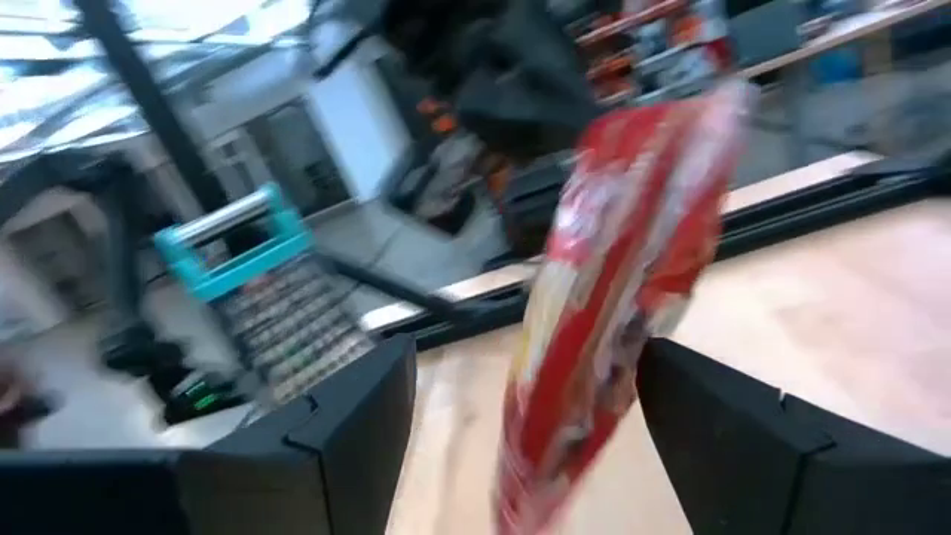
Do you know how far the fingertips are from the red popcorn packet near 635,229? ~3.7 centimeters
